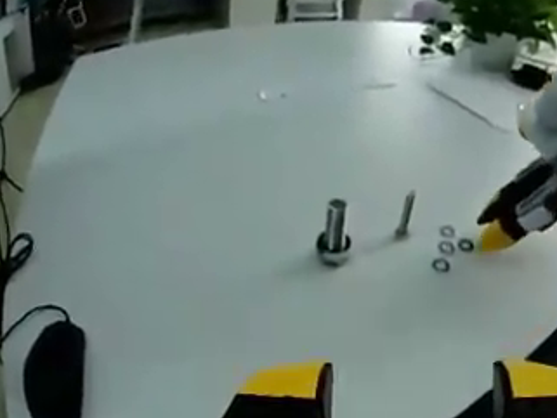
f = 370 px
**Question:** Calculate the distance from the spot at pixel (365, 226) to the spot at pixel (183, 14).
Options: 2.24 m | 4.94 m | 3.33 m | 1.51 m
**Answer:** 4.94 m

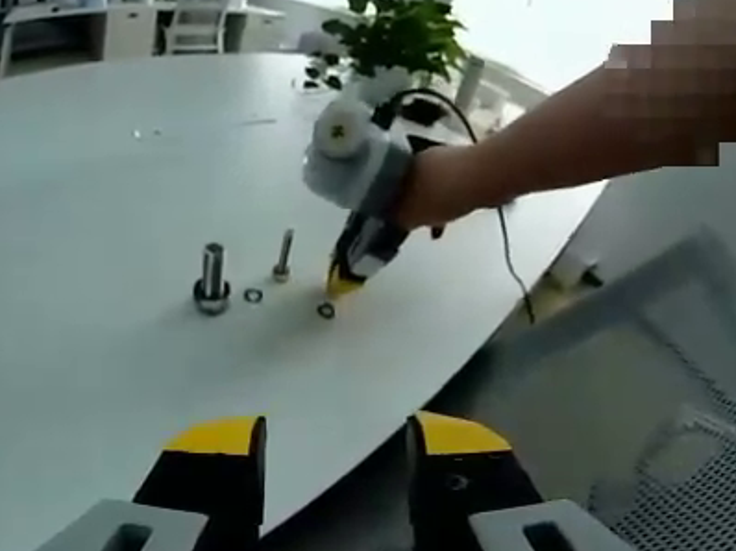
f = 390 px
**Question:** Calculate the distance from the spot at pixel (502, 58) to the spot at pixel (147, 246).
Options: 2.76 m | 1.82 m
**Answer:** 2.76 m

